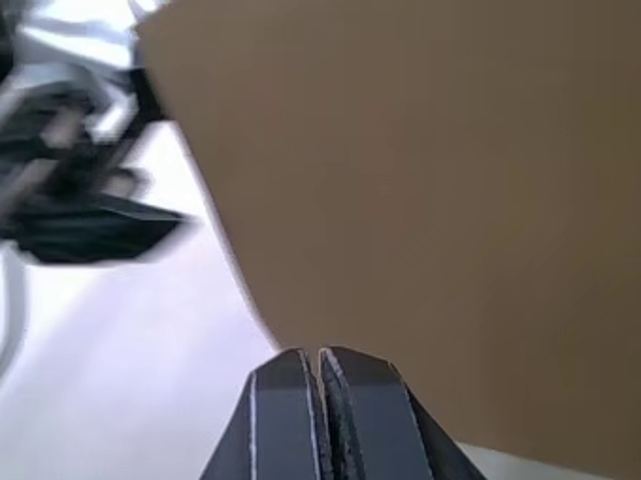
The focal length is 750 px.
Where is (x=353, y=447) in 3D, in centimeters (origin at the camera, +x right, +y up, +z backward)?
(0.3, -2.0, -7.0)

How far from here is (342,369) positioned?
0.269 ft

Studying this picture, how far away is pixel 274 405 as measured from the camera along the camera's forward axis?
7.7 cm

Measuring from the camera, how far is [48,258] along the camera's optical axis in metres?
0.271

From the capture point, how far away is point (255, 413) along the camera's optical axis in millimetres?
76

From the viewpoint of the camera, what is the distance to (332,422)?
0.077 metres

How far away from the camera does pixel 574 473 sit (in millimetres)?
188

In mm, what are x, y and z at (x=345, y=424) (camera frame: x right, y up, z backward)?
(3, -18, -73)

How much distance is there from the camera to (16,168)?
0.258 m

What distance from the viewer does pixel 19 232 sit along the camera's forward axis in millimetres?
268

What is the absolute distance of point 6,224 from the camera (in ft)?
0.880
